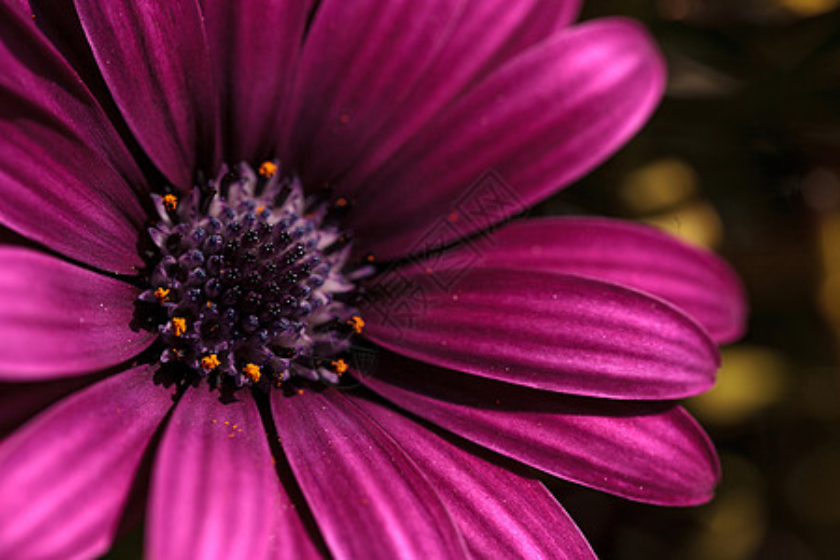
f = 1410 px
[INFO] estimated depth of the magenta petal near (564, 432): 0.078 m
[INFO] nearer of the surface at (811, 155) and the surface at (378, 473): the surface at (378, 473)
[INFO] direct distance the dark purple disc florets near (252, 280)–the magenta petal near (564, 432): 0.020 m
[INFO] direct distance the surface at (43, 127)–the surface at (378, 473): 0.024 m
